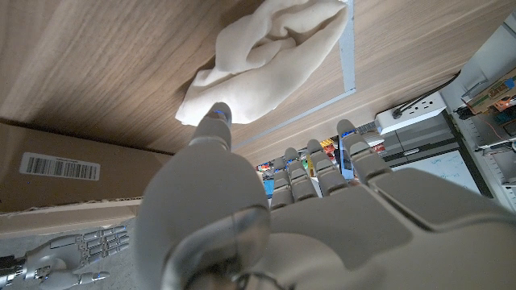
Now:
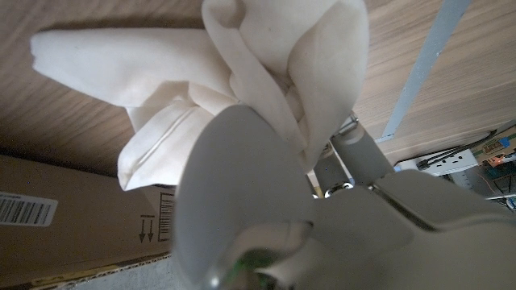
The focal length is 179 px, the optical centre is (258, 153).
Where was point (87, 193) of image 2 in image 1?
[117, 159]
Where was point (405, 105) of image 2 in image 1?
[349, 61]
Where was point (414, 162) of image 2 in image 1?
[390, 112]
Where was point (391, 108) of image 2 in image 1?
[338, 65]
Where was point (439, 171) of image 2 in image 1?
[411, 118]
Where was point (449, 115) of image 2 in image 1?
[399, 65]
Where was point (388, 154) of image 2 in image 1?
[361, 107]
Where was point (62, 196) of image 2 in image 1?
[102, 161]
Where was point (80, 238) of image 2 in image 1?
[119, 189]
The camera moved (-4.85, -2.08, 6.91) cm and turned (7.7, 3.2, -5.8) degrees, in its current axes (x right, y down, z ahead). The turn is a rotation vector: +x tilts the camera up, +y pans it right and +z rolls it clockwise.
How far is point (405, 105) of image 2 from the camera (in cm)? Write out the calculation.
Match in image 1: (349, 61)
Lens distortion: small, but non-square pixels can throw off triangulation
Depth by eye ~ 21.8 cm
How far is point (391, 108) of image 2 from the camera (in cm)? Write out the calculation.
Match in image 1: (338, 65)
Lens distortion: small, but non-square pixels can throw off triangulation
Depth by eye ~ 22.1 cm
